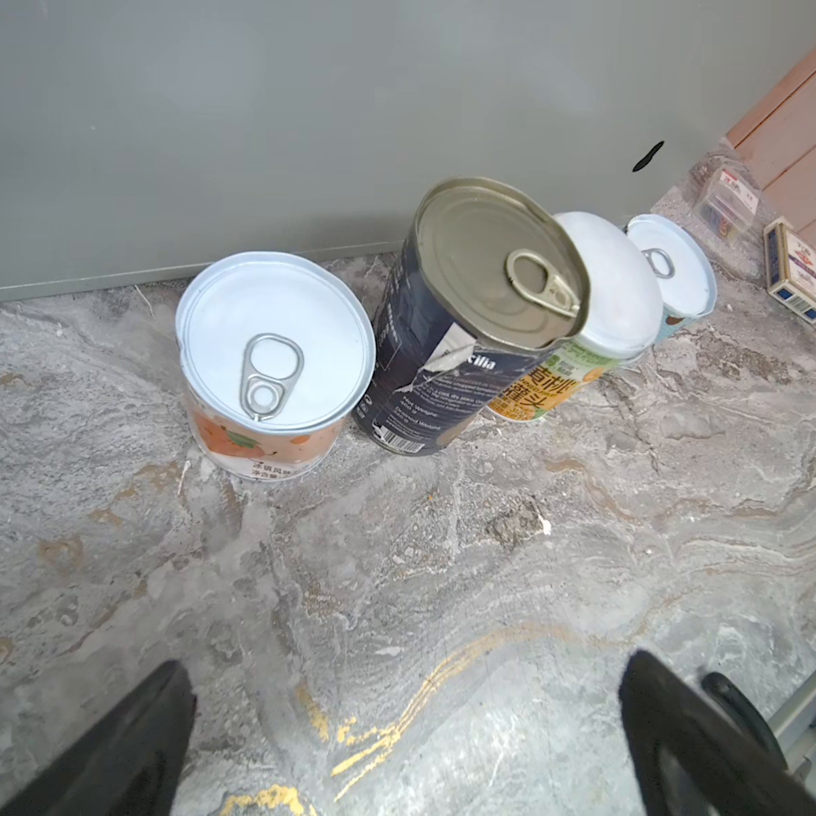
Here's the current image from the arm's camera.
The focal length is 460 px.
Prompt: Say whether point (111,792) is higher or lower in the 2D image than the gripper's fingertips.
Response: In the 2D image, point (111,792) appears lower than the gripper's fingertips.

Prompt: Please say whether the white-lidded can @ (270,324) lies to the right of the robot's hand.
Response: no

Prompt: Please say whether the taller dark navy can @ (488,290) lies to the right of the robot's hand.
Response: yes

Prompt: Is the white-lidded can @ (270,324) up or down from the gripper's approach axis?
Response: For pointing at the white-lidded can @ (270,324), the required vertical shift in gripper coordinates is up.

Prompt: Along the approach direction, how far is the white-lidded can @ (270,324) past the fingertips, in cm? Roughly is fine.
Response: Close to 11 cm.

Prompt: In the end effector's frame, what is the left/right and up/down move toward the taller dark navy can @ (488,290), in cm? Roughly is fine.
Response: The gripper should go 3 cm right and 5 cm up.

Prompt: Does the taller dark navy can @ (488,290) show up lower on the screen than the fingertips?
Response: No.

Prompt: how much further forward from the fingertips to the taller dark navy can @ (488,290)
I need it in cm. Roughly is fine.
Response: Around 10 cm forward.

